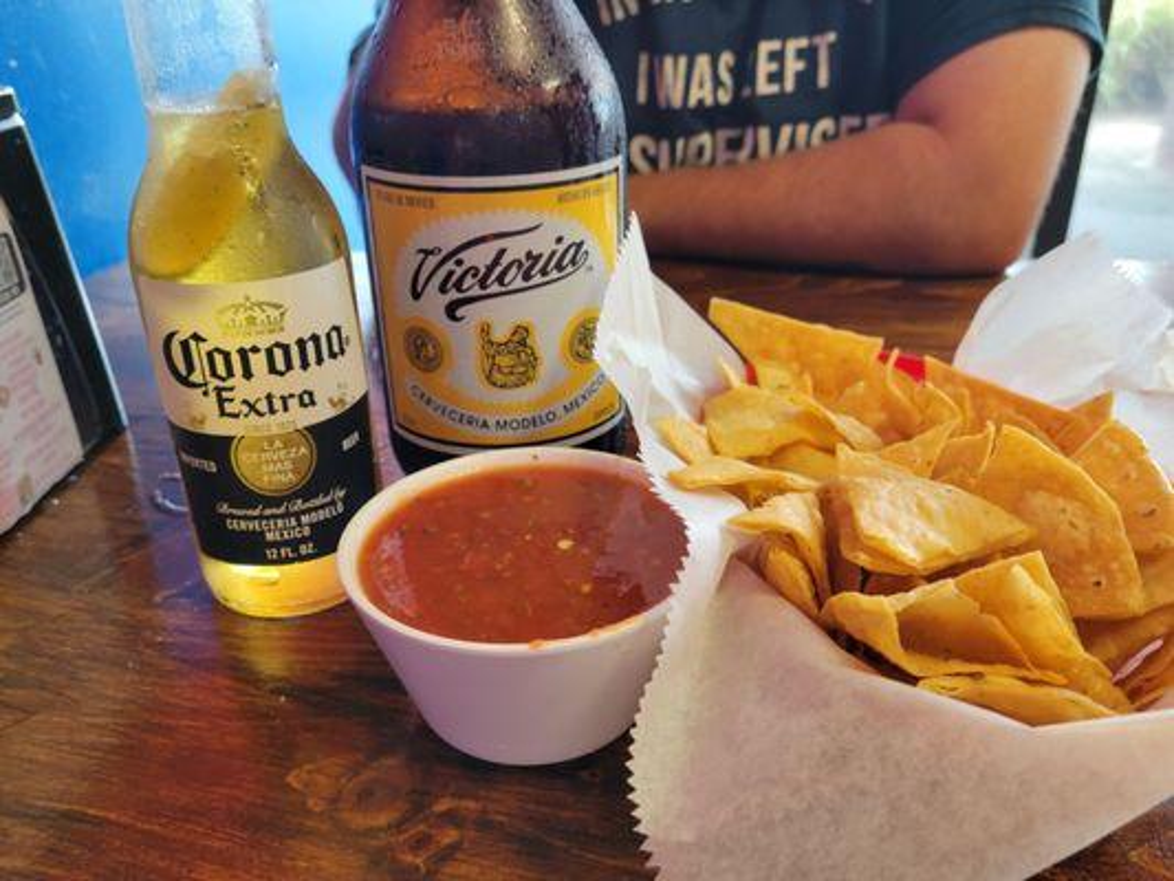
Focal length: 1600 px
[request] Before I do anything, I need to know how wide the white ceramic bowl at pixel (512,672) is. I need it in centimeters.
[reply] Roughly 8cm.
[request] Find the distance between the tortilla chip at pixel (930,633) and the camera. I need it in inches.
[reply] 15in.
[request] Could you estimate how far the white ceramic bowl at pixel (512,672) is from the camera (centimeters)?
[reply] It's roughly 38cm from the lens.
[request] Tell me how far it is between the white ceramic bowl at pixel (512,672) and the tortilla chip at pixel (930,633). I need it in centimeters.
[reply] I get 10cm.
